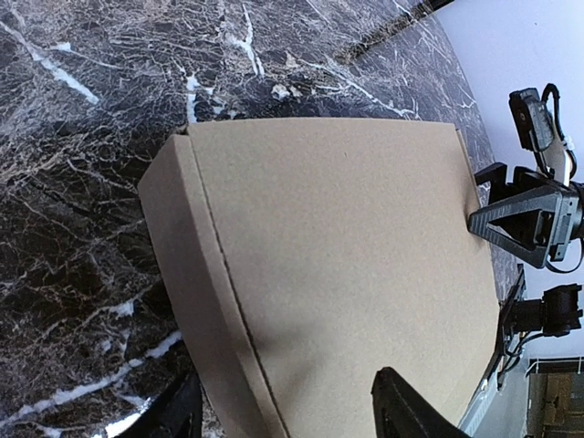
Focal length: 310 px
When you look at this photo, can you tell me which of the two, the point at (443, 367) or the point at (505, 223), is positioned farther away from the camera that took it? Reply in plain English.
Of the point at (443, 367) and the point at (505, 223), the one farther from the camera is the point at (505, 223).

What's the z-distance of the point at (268, 326) from the camera? (Unit: centimetres) Reply in plain English.
The z-distance from the camera to the point at (268, 326) is 9.9 cm.

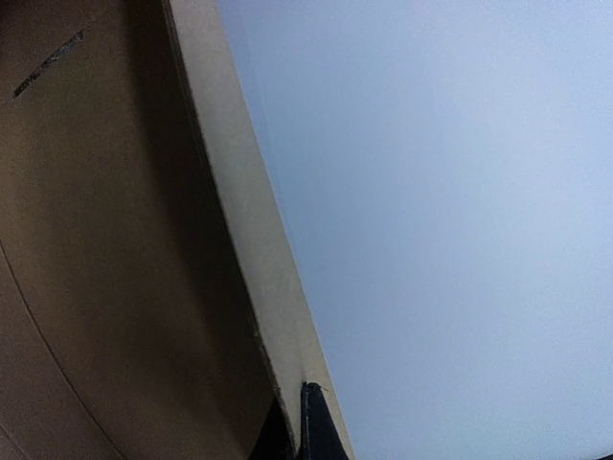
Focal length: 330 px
What's the z-distance of the point at (402, 23) from the camera? (Unit: centimetres) Reply in plain English.
The z-distance from the camera to the point at (402, 23) is 38.5 cm.

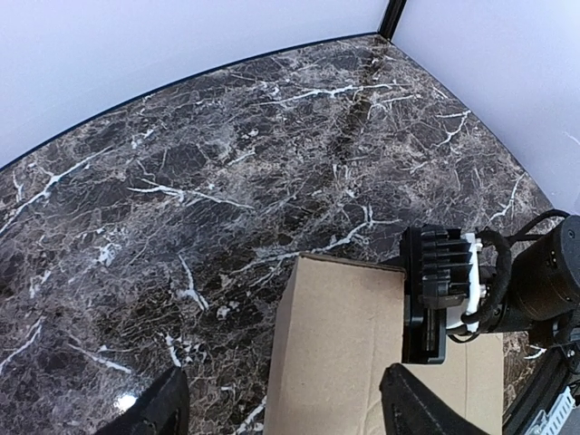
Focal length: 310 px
What's the z-distance of the point at (214, 259) from the camera? (Unit: centimetres) Reply in plain English.
The z-distance from the camera to the point at (214, 259) is 34.7 cm.

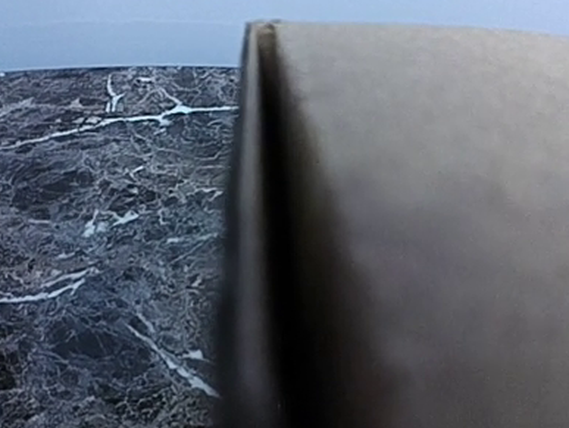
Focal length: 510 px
What's the z-distance of the point at (152, 202) from the camera? (Unit: centimetres) Reply in plain English.
The z-distance from the camera to the point at (152, 202) is 37.8 cm.

